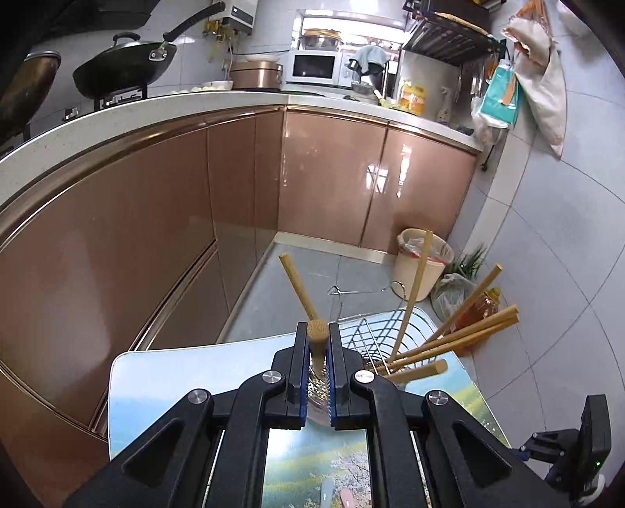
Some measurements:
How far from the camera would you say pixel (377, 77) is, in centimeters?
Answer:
104.0cm
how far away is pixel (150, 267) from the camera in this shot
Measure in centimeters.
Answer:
36.6cm
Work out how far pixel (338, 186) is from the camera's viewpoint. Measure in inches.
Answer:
42.2in
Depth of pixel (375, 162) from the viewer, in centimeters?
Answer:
96.9cm
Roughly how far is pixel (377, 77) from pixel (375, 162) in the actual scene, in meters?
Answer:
0.640m
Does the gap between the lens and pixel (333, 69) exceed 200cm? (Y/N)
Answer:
N
